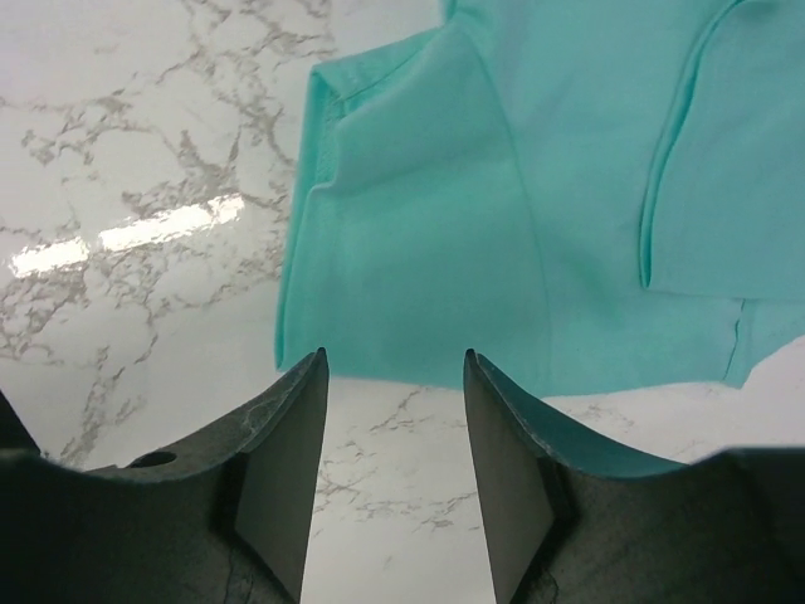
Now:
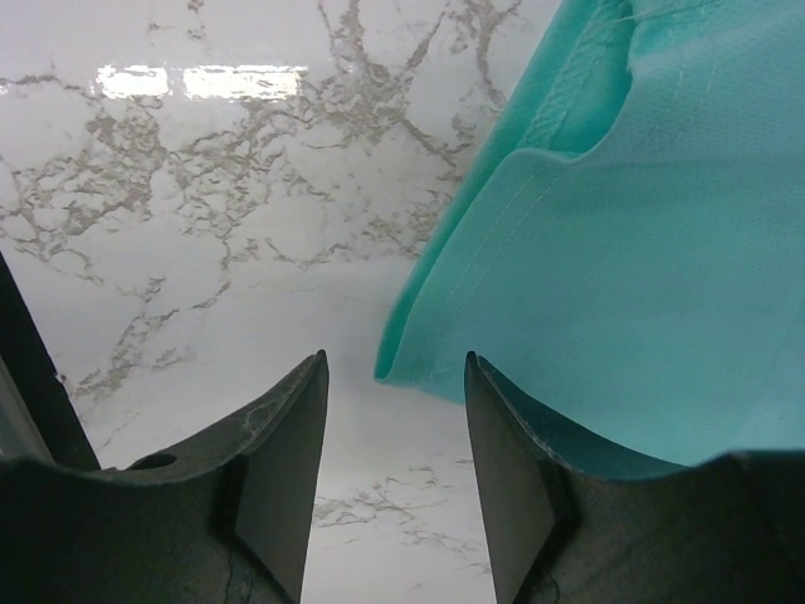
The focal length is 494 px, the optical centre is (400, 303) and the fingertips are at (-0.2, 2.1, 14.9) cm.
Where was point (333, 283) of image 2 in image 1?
[230, 313]
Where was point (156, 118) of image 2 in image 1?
[79, 235]
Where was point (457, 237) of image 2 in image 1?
[298, 254]
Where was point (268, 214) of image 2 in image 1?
[170, 277]
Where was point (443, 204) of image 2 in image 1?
[283, 237]
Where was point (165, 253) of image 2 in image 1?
[105, 327]
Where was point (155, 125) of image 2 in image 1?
[79, 239]
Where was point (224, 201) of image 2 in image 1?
[138, 278]
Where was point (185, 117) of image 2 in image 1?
[98, 229]
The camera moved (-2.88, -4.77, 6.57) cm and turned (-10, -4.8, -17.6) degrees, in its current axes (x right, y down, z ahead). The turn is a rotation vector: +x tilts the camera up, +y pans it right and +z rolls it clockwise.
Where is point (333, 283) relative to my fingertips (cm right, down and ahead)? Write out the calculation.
Same point in image 1: (230, 313)
Lens distortion: small
With the camera's turn undone = (230, 313) rotated by (10, 4.8, 17.6) degrees = (290, 183)
Parallax in y = 183 - 283 = -100 px
Pixels from centre = 183 - 303 = -120 px
Depth = (focal length × move down - pixels from centre × move ahead) / parallax = (494 × (-4.77) - (-120) × 6.57) / (-100) = (-2356.38 - (-788.4)) / (-100) = -1567.98 / (-100) = 15.7 cm
Right of the camera = (x - centre x) × depth / focal length = (333 - 400) × 15.7 / 494 = -2.1 cm
Down from the camera = (y - centre y) × depth / focal length = (283 - 303) × 15.7 / 494 = -0.6 cm
From the fingertips = (right, down, depth) - fingertips = (-2.1, -0.6, 15.7) - (-0.2, 2.1, 14.9) = (-1.9, -2.7, 0.8) cm
Would the fingertips close on that exact spot? no
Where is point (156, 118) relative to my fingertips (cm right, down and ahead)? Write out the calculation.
Same point in image 1: (79, 235)
Lens distortion: small
With the camera's turn undone = (79, 235) rotated by (10, 4.8, 17.6) degrees = (167, 60)
Parallax in y = 60 - 118 = -58 px
Pixels from centre = 60 - 303 = -243 px
Depth = (focal length × move down - pixels from centre × move ahead) / parallax = (494 × (-4.77) - (-243) × 6.57) / (-58) = (-2356.38 - (-1596.51)) / (-58) = -759.87 / (-58) = 13.1 cm
Right of the camera = (x - centre x) × depth / focal length = (156 - 400) × 13.1 / 494 = -6.5 cm
Down from the camera = (y - centre y) × depth / focal length = (118 - 303) × 13.1 / 494 = -4.9 cm
From the fingertips = (right, down, depth) - fingertips = (-6.5, -4.9, 13.1) - (-0.2, 2.1, 14.9) = (-6.3, -7.0, -1.8) cm
Would the fingertips close on that exact spot? no
